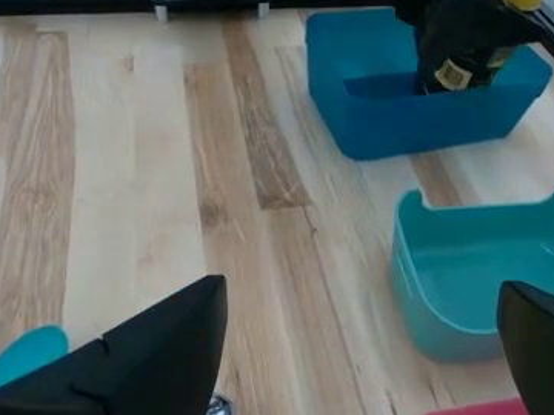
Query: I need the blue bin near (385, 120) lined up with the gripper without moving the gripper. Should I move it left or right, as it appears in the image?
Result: left
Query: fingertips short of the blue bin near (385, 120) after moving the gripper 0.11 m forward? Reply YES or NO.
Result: YES
